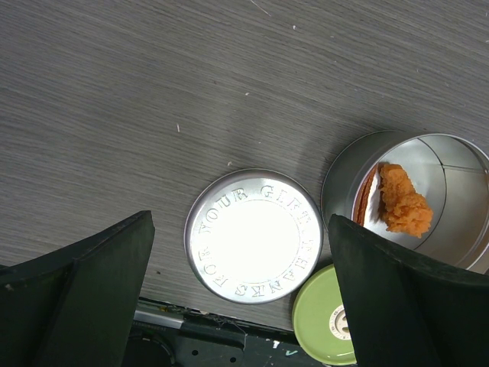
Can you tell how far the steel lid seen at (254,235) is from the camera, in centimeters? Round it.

28 centimeters

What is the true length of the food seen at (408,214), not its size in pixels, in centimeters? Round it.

6 centimeters

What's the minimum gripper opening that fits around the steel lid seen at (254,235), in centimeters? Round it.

13 centimeters

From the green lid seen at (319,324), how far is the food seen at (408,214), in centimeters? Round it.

14 centimeters

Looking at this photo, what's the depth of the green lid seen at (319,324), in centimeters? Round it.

31 centimeters

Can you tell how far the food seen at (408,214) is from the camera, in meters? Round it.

0.27 meters

